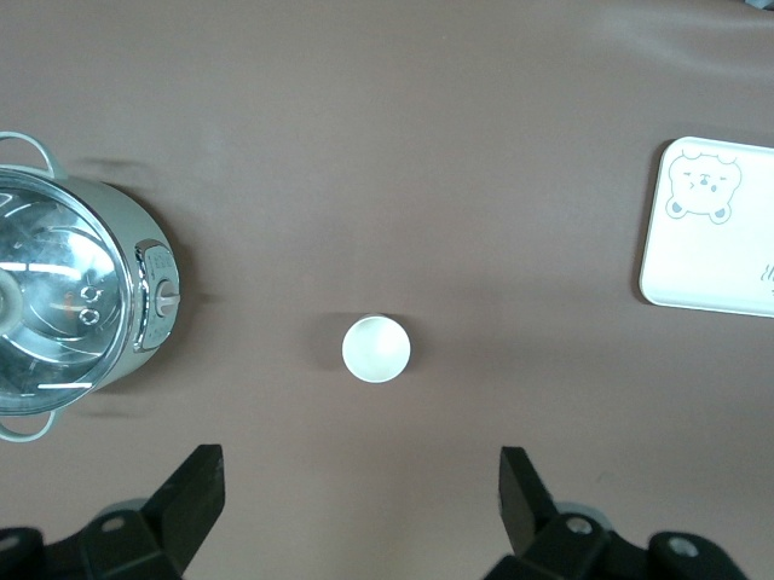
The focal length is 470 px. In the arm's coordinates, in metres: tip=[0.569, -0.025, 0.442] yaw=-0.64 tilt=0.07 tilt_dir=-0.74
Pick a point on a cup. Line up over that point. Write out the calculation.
Cup: at (376, 348)
Going straight down, the gripper lands at: (359, 320)
Error right in the picture ≈ 0.019 m
Error up in the picture ≈ -0.033 m
Picture right, in the arm's axes = (cos(yaw), sin(yaw)) = (cos(-0.64), sin(-0.64)) = (0.802, -0.597)
Picture up, in the arm's axes = (-sin(yaw), cos(yaw)) = (0.597, 0.802)
Move = error right × picture right + error up × picture up = 0.019 × (0.802, -0.597) + (-0.033) × (0.597, 0.802) = (-0.004, -0.038) m
New position = tip + move = (0.569, -0.025) + (-0.004, -0.038) = (0.565, -0.063) m
Length of the move = √((-0.004)² + (-0.038)²) = 0.038 m
Already lined up (within 0.02 m)? 0.038 ≥ 0.02, so no
